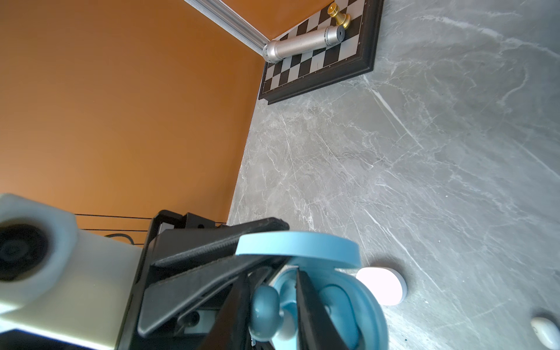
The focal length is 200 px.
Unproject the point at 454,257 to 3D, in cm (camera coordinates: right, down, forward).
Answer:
(20.8, 9.2, 22.5)

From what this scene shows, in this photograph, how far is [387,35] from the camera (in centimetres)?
34.3

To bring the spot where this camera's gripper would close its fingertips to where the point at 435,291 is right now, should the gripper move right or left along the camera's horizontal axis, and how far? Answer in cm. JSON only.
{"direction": "right", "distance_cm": 19.1}

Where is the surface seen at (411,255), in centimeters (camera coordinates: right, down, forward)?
(18.1, 10.3, 25.6)

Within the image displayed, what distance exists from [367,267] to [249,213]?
35.2 centimetres

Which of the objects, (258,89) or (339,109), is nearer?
(339,109)

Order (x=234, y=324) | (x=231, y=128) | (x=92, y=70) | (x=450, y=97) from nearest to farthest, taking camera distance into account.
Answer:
1. (x=234, y=324)
2. (x=450, y=97)
3. (x=92, y=70)
4. (x=231, y=128)

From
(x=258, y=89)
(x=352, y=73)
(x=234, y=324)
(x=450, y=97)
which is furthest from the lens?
(x=258, y=89)

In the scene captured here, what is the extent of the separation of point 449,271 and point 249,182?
18.43 inches

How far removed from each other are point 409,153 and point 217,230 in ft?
0.95

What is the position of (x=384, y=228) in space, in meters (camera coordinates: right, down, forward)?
(0.162, 0.079, 0.287)

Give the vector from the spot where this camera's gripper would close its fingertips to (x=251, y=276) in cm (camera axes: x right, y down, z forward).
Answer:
(-1.2, 0.1, 0.7)

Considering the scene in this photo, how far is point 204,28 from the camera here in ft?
2.00

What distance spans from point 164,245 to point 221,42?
69.1 centimetres

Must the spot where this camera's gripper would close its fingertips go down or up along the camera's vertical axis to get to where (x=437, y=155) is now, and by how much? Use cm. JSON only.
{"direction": "up", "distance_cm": 6.9}

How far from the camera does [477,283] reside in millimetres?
208

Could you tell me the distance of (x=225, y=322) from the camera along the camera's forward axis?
0.07 meters

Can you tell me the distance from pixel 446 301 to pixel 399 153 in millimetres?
176

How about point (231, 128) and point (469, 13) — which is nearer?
point (469, 13)

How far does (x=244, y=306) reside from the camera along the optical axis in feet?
0.25

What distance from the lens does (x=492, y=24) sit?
0.788ft

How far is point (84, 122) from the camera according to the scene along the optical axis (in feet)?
1.57

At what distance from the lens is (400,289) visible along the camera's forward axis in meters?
0.24

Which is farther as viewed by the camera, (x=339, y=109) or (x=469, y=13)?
(x=339, y=109)

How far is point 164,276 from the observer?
11.3cm

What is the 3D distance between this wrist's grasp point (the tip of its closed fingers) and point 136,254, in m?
0.10

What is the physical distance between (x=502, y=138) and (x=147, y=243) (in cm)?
35.7
